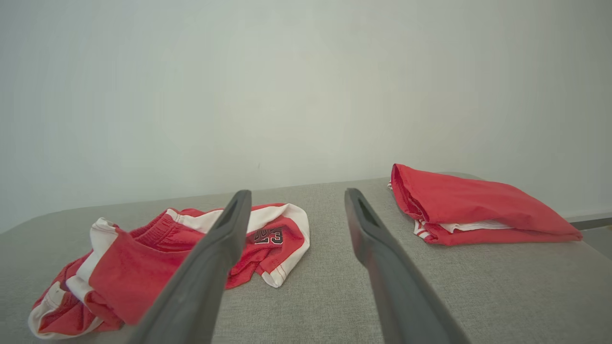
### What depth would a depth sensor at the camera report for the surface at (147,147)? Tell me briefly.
62.0 cm or so.

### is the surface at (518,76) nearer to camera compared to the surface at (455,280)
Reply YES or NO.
NO

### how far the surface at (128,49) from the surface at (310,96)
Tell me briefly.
Best guess: 43.5 cm.

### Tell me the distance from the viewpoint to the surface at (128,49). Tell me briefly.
It's 52.7 cm away.

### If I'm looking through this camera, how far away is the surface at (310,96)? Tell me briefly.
Estimated at 56.1 cm.

